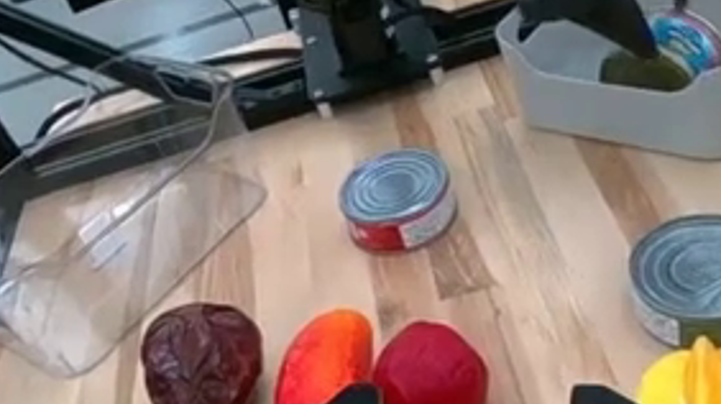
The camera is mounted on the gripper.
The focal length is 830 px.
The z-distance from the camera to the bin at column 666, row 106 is 581 mm.
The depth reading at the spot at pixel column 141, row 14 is 3096 mm.
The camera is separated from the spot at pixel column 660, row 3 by 676 mm.
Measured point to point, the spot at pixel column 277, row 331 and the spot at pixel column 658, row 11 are 390 mm apart.
